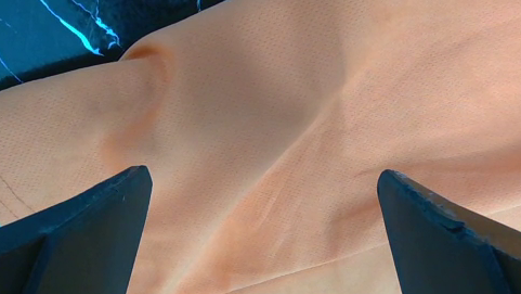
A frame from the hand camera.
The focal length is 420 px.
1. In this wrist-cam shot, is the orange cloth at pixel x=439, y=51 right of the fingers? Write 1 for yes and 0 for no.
1
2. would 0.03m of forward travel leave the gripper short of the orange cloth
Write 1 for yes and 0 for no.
1
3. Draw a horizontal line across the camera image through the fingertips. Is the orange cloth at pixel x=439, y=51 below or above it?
above
